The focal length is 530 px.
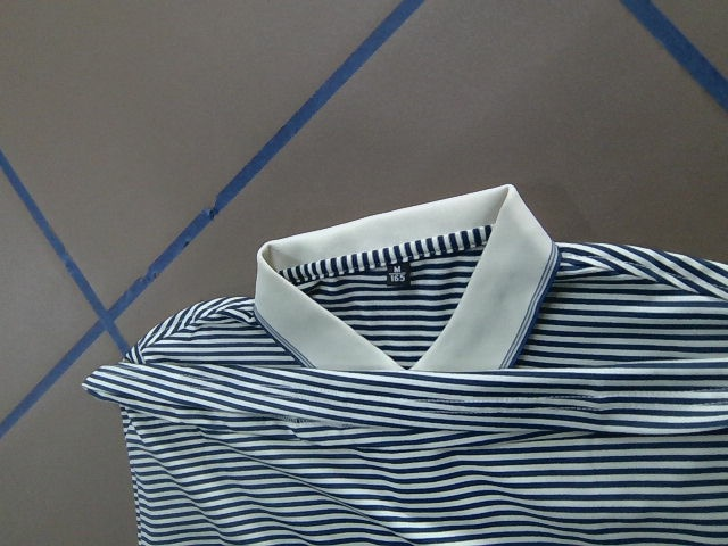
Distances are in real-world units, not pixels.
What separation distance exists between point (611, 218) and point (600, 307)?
48mm

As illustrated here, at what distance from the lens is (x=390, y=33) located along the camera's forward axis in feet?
1.018

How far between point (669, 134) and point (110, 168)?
363mm

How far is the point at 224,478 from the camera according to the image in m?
0.322

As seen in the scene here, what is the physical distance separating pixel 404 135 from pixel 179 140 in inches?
6.44

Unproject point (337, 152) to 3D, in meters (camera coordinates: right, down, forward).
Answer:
(-0.017, -0.073, 0.326)

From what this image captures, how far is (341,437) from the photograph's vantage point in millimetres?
293

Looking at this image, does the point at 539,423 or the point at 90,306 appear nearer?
the point at 539,423

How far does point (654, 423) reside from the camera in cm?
24.7

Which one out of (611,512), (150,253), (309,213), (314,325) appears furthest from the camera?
(150,253)

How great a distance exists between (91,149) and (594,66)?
1.140 ft

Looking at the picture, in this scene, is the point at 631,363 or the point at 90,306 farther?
the point at 90,306

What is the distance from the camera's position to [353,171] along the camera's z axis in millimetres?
322

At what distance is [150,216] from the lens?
1.240 feet

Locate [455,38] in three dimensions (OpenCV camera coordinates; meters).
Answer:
(0.051, -0.132, 0.298)

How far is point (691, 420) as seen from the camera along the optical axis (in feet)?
0.793

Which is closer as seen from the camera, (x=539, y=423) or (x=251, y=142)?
(x=539, y=423)

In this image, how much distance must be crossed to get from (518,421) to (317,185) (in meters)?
0.180

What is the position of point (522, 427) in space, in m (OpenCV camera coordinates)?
(0.079, 0.079, 0.265)

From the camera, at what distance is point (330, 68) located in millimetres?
326

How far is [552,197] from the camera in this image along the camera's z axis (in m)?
0.284

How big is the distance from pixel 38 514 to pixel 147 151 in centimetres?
31.7

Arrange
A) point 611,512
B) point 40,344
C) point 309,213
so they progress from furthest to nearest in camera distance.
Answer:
point 40,344, point 309,213, point 611,512
